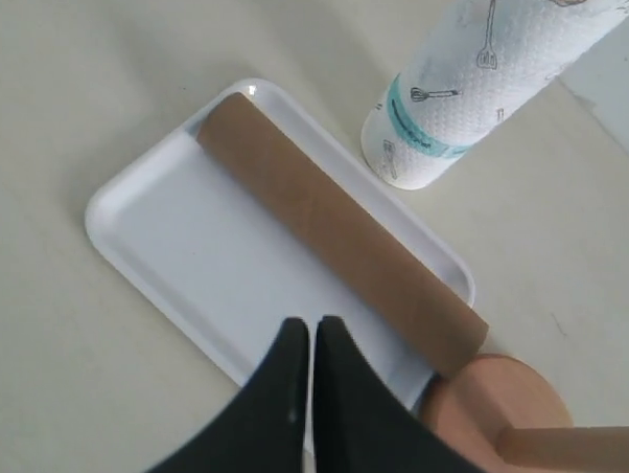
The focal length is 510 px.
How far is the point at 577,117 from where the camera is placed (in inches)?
22.10

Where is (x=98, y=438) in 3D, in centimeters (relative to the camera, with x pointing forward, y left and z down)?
(31.6, 12.9, 12.0)

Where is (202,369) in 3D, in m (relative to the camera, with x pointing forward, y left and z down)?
(0.348, 0.075, 0.088)

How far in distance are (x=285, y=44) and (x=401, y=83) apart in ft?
0.449

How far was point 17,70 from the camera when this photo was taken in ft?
1.228

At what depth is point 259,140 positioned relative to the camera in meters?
0.377

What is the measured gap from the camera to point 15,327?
0.321 meters

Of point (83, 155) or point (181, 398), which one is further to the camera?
point (83, 155)

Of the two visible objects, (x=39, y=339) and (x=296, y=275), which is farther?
(x=296, y=275)

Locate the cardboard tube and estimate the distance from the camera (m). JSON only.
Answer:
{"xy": [341, 233], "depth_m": 0.370}

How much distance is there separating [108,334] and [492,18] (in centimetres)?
30.1

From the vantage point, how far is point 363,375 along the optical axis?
0.091 m

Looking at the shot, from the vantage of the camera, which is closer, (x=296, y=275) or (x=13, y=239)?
(x=13, y=239)

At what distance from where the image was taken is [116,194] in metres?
0.365

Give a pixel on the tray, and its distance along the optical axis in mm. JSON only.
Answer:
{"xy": [195, 260], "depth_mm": 370}

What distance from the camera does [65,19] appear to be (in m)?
0.400

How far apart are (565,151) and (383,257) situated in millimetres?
293

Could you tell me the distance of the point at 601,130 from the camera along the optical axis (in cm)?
56.7

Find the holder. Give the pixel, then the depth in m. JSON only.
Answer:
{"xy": [497, 401], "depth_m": 0.386}

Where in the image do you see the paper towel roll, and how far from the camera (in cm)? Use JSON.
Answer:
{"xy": [476, 82], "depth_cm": 32.0}

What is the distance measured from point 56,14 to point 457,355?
15.49 inches
